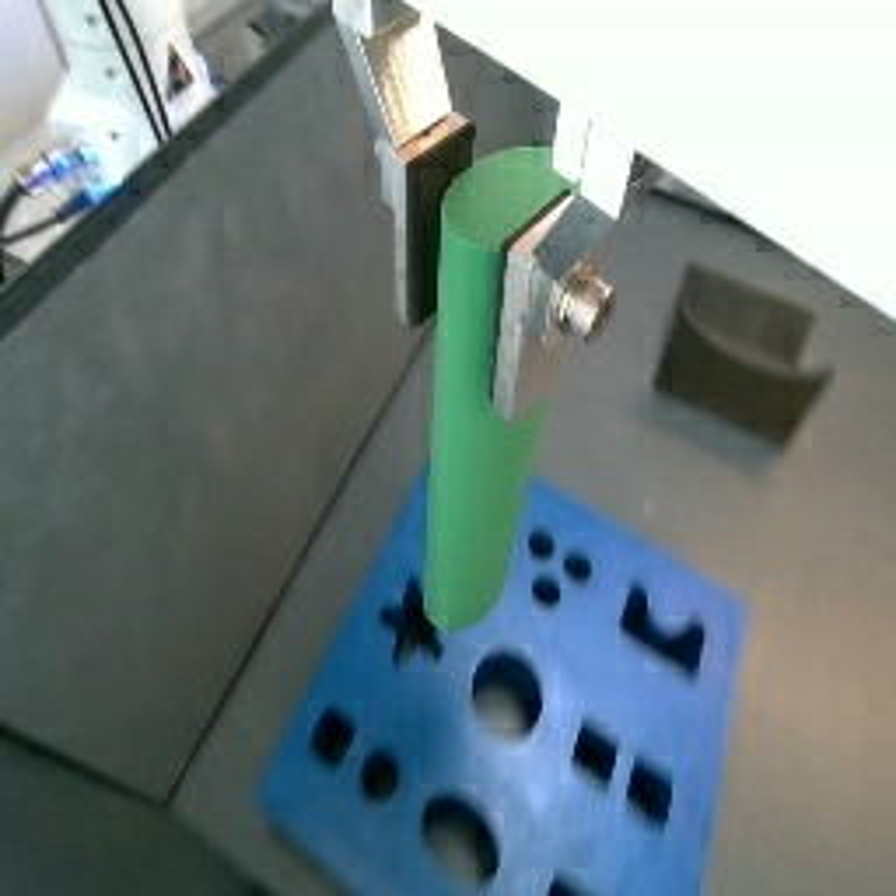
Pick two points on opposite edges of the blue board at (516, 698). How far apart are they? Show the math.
Real span ≈ 24.5 cm
Edges: (319, 666), (727, 734)
Span in pixels = √((727 − 319)² + (734 − 666)²) = 414 px
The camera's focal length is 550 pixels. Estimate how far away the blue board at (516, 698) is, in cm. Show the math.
Distance = focal length × real span / span in pixels = 550 × 24.5 / 414 = 32.5 cm
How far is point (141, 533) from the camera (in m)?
0.346
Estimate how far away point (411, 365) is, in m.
0.518
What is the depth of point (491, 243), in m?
0.124
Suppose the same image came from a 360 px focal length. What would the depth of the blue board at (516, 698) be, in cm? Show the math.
Distance = focal length × real span / span in pixels = 360 × 24.5 / 414 = 21.3 cm
